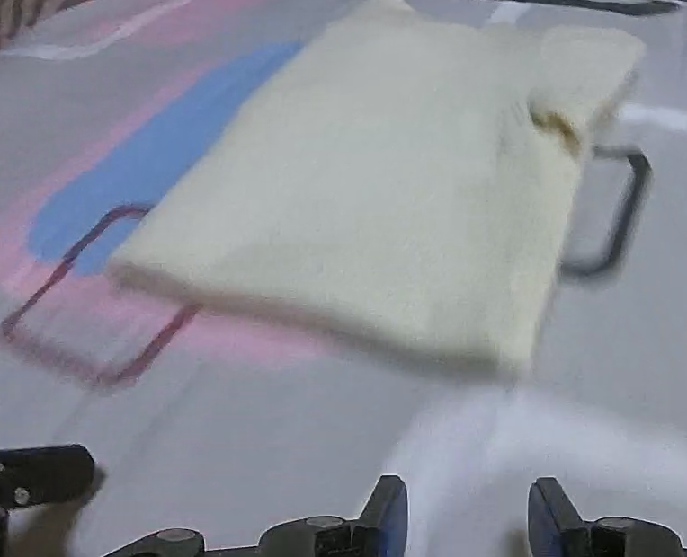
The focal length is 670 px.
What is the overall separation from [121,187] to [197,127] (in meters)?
0.06

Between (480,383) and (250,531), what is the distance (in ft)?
0.28

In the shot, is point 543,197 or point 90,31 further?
point 90,31

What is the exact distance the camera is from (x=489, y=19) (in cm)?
43.6

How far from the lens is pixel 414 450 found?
186 mm

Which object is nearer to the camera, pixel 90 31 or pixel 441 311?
pixel 441 311

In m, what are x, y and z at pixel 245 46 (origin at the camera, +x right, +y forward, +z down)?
(-0.075, 0.464, -0.167)

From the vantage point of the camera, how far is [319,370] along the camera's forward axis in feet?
0.71

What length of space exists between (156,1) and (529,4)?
35.2cm

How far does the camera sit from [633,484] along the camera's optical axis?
16.2 centimetres

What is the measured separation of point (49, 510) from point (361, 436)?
10.3 cm

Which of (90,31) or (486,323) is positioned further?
(90,31)

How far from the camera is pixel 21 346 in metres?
0.26

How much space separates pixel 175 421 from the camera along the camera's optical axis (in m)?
0.21

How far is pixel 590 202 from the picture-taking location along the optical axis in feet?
0.86

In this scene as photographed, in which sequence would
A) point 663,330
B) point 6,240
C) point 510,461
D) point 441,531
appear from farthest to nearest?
point 6,240 > point 663,330 > point 510,461 > point 441,531

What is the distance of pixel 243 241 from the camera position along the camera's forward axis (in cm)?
25.6

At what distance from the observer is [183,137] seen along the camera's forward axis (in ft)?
1.22

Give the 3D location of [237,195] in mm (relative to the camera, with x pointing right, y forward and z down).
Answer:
(-44, 273, -34)

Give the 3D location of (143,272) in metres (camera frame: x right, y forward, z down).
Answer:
(-0.081, 0.262, -0.003)

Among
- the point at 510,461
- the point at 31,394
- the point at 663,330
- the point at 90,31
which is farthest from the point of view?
the point at 90,31

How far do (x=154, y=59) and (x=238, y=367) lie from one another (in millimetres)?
339

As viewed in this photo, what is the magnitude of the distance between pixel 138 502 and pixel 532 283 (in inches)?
5.80
